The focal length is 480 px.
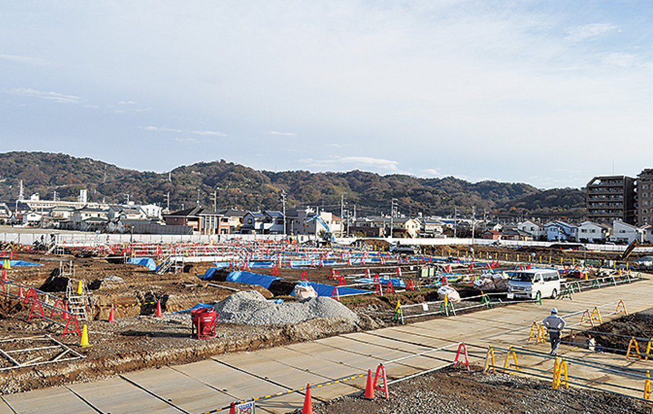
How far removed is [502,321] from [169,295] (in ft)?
49.2

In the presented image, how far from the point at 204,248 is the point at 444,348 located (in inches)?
1735

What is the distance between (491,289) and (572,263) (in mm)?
32257

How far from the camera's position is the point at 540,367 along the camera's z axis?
514 inches

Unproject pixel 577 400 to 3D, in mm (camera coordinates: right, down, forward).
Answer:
(5375, 4146, 10358)

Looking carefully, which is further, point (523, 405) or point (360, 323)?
point (360, 323)

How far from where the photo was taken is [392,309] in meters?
22.0

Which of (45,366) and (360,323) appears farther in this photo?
(360,323)

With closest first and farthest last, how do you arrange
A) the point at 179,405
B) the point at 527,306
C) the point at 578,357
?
the point at 179,405, the point at 578,357, the point at 527,306

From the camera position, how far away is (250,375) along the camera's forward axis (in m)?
11.8

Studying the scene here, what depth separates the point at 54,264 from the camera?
3674 cm

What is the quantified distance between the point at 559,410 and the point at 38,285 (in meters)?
28.4

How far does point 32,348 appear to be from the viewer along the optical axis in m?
12.4

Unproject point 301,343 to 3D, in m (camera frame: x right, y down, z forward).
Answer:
(-0.77, 4.29, 15.17)

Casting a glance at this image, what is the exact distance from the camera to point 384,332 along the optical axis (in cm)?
1714

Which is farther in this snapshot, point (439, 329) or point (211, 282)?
point (211, 282)

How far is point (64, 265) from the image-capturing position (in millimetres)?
35611

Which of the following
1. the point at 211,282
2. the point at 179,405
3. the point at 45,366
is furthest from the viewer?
the point at 211,282

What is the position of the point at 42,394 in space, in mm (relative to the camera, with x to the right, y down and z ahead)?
(-5917, 3908, 10074)

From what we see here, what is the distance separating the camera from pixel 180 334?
15.0m

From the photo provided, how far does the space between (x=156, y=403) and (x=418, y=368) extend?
6.58m

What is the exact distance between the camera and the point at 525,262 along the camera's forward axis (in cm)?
5662

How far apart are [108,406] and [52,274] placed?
2311cm
